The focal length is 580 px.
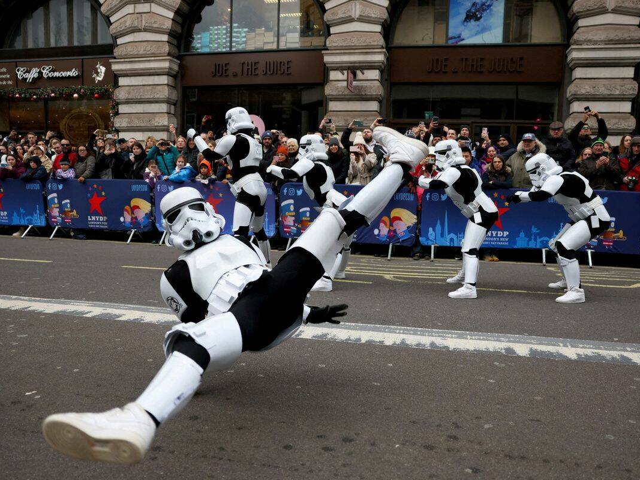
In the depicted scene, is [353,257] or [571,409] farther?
[353,257]

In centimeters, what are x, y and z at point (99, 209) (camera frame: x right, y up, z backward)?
(-452, 64, -1209)

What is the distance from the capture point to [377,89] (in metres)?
15.0

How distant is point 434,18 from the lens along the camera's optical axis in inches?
626

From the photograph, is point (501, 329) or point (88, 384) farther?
point (501, 329)

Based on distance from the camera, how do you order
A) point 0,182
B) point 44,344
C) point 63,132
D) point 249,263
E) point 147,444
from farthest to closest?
point 63,132 → point 0,182 → point 44,344 → point 249,263 → point 147,444

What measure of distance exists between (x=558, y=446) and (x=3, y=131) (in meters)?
22.0

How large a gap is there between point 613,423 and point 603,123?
8.99 meters

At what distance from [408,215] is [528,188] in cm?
209

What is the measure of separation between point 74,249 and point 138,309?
5.47m

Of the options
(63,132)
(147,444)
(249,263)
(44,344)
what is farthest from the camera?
(63,132)

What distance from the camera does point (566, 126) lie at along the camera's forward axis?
14167mm

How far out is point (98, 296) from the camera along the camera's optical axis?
20.4 feet

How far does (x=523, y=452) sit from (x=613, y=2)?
1400 cm

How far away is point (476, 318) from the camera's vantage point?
5.52 metres

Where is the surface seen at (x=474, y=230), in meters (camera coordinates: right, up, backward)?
(1.86, 0.12, -7.02)

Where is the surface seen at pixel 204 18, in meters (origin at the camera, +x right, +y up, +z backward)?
(-3.50, 6.68, -17.72)

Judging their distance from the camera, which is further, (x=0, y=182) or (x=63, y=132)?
(x=63, y=132)

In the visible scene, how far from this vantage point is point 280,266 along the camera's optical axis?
311 centimetres

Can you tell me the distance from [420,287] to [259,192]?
2.45m

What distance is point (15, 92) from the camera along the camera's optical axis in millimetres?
19923

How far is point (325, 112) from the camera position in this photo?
16312 millimetres

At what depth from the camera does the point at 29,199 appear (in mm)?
12701
